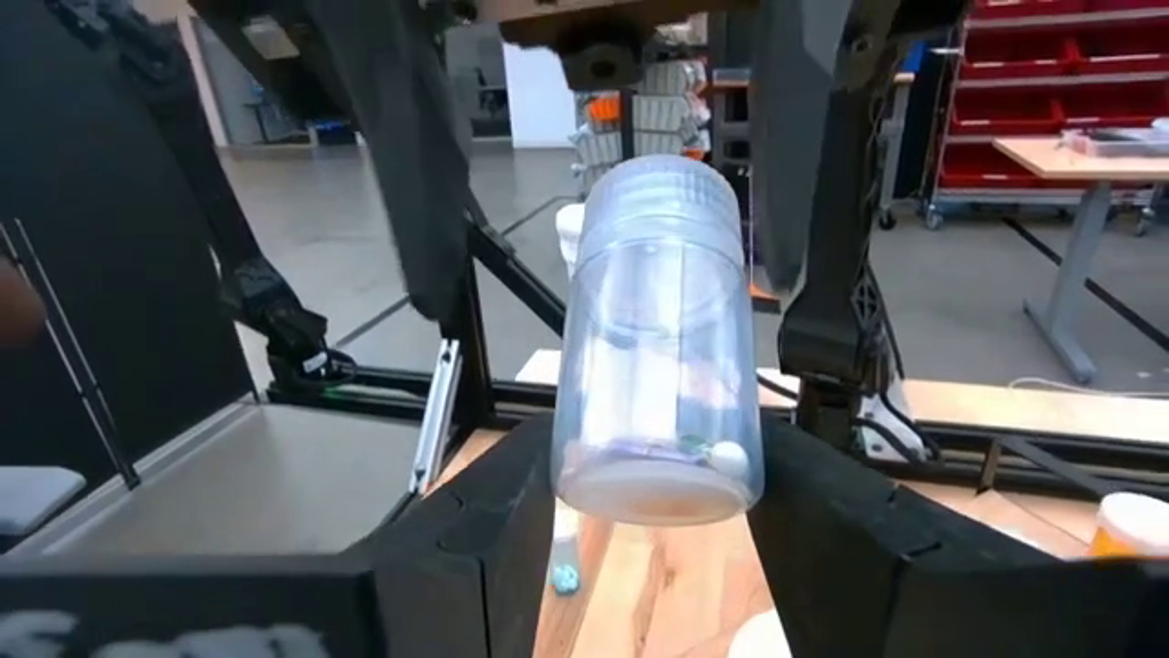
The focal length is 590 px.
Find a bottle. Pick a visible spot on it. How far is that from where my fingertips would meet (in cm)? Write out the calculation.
Where the fingertips would meet: pixel (643, 432), depth: about 10.9 cm
Bottle: pixel (654, 428), depth: about 8.1 cm
Ahead = object depth - fingertip depth = 8.1 - 10.9 = -2.8 cm
Right of the fingertips: about -0.1 cm
Down from the fingertips: about -0.5 cm
Total distance = sqrt(ahead^2 + right^2 + down^2) = sqrt((-2.8)^2 + (-0.1)^2 + (-0.5)^2) = 2.8 cm
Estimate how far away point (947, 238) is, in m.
3.562
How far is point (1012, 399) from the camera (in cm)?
62.0
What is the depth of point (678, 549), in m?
0.469
